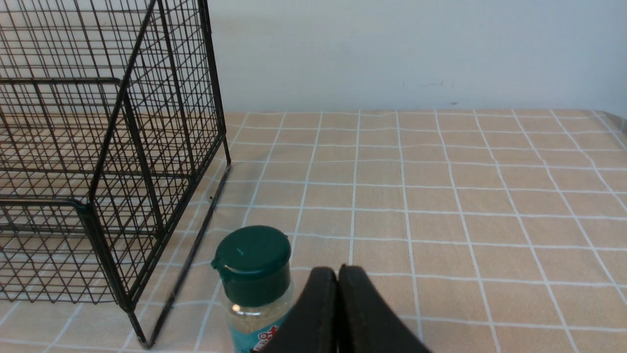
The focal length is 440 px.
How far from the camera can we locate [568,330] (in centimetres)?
30.3

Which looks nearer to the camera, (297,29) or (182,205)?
(182,205)

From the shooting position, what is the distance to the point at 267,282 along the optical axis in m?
0.215

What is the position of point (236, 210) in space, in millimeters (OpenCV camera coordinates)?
(-81, 24, 417)

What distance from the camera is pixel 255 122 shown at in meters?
0.568

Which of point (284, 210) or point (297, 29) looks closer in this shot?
point (284, 210)

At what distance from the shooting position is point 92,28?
20.93 inches

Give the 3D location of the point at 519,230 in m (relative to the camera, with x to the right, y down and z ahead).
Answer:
(0.172, 0.040, 0.391)

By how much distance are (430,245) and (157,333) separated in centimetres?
22.1

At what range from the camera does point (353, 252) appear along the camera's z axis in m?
0.370

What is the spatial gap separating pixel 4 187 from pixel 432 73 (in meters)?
0.489

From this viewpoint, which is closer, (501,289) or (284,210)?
(501,289)

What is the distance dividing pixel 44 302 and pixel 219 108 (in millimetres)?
224

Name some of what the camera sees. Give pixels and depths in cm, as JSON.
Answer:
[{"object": "shaker", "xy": [254, 274], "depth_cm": 21.0}]

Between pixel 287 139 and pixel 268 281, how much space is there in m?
0.334

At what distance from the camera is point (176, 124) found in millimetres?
555

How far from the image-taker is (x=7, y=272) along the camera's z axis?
0.350 meters

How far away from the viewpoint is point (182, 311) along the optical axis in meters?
0.319
